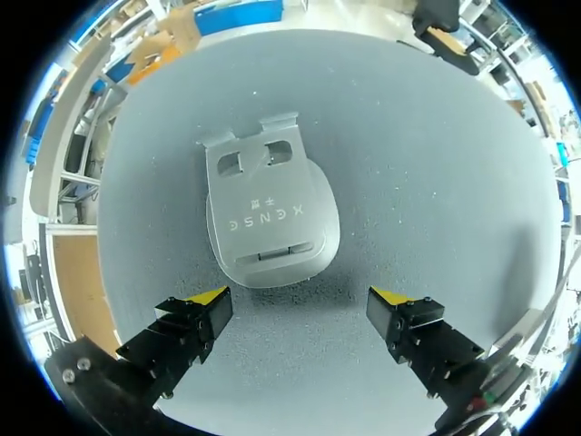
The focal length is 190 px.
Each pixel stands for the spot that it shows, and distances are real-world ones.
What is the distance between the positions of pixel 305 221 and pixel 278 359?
107 mm

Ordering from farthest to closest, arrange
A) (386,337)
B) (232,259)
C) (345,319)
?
(345,319), (232,259), (386,337)

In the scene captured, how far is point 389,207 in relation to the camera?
0.405 ft

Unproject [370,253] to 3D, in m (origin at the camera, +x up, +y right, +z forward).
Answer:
(-0.020, 0.049, 0.122)

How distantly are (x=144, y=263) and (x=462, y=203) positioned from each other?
28.1 centimetres

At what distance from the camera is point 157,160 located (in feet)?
0.400

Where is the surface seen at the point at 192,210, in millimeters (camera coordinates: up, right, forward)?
(10, -75, 121)

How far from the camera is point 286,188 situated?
102 mm

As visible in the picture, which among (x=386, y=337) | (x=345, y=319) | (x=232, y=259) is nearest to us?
(x=386, y=337)

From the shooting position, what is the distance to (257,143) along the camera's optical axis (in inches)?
4.07

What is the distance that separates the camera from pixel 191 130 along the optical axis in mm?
123

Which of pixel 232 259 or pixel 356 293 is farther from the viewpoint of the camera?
pixel 356 293

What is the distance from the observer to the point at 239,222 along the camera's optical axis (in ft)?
0.329

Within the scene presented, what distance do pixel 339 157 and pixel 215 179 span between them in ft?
0.270

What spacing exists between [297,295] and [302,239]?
44 mm

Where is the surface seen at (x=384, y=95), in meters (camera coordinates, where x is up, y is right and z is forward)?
(0.113, 0.075, 0.127)

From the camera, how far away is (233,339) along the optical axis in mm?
118

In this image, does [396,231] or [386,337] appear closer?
[386,337]

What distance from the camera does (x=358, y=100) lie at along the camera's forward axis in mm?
126

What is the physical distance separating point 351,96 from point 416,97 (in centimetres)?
7.3

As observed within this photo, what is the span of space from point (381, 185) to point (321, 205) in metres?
0.046

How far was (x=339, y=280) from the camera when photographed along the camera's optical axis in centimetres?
12.1

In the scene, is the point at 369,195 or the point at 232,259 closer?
the point at 232,259
